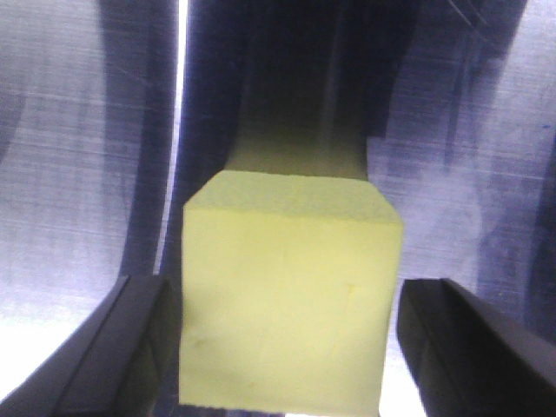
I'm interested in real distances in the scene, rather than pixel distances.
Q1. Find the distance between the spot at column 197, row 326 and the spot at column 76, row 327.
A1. approx. 101 mm

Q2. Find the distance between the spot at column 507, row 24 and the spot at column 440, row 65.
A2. approx. 26 mm

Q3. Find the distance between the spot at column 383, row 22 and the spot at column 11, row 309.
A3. approx. 192 mm

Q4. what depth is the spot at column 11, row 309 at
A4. approx. 187 mm

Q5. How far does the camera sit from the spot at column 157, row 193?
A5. approx. 174 mm

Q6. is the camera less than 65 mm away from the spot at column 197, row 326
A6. no

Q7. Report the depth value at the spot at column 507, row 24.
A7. approx. 153 mm

